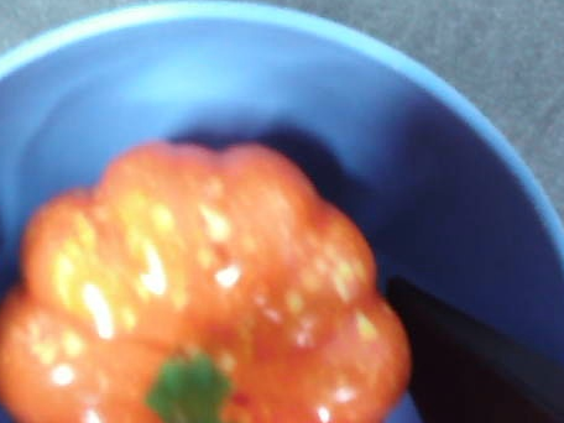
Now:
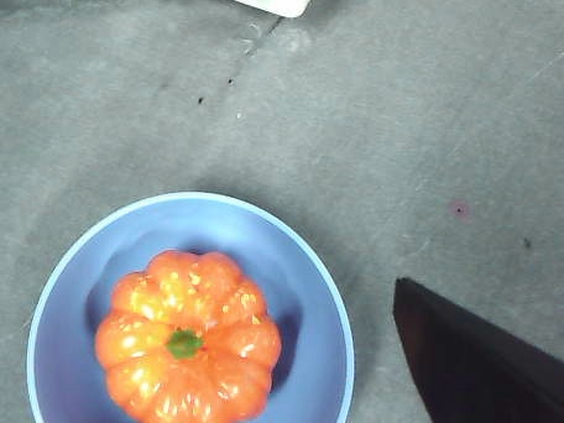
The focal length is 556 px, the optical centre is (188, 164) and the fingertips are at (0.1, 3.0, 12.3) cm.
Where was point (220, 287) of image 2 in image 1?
[280, 247]
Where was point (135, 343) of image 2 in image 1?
[72, 387]
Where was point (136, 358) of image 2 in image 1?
out of view
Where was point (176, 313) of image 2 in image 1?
[170, 315]
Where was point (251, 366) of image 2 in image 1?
out of view
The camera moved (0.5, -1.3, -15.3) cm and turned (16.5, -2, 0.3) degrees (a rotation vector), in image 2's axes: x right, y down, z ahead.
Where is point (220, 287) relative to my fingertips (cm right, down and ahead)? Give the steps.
Match in image 1: (280, 247)
Lens distortion: small
With the camera's turn undone = (280, 247) rotated by (-16.5, 2, -0.3) degrees = (311, 424)
Disparity in y = 424 − 287 = 137 px
Pixels from centre = 424 − 164 = 260 px
Depth = (focal length × move down − pixels from centre × move ahead) / disparity = (556 × (-1.3) − 260 × (-15.3)) / 137 = (-722.8 − (-3978)) / 137 = 3255.2 / 137 = 23.8 cm
Right of the camera = (x − centre x) × depth / focal length = (220 − 188) × 23.8 / 556 = 1.4 cm
Down from the camera = (y − centre y) × depth / focal length = (287 − 164) × 23.8 / 556 = 5.3 cm
Offset = (right, down, depth) − fingertips = (1.4, 5.3, 23.8) − (0.1, 3.0, 12.3) = (1.3, 2.3, 11.5) cm
Between the fingers? no
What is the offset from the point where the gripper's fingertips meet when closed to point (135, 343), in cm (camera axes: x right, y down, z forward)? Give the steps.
Match in image 1: (72, 387)
Lens distortion: small
With the camera's turn undone = (72, 387) rotated by (-16.5, 2, -0.3) degrees = (75, 602)
Disparity in y = 602 − 343 = 259 px
Pixels from centre = 602 − 164 = 438 px
Depth = (focal length × move down − pixels from centre × move ahead) / disparity = (556 × (-1.3) − 438 × (-15.3)) / 259 = (-722.8 − (-6701.4)) / 259 = 5978.6 / 259 = 23.1 cm
Right of the camera = (x − centre x) × depth / focal length = (135 − 188) × 23.1 / 556 = -2.2 cm
Down from the camera = (y − centre y) × depth / focal length = (343 − 164) × 23.1 / 556 = 7.4 cm
Offset = (right, down, depth) − fingertips = (-2.2, 7.4, 23.1) − (0.1, 3.0, 12.3) = (-2.3, 4.4, 10.8) cm
Between the fingers? no
